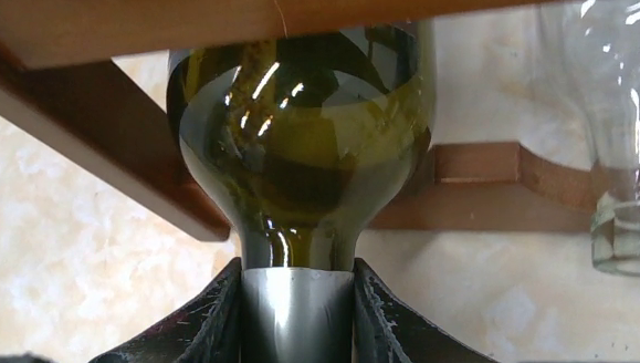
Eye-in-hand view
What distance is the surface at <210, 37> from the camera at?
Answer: 97 mm
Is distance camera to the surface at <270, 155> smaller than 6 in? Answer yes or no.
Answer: yes
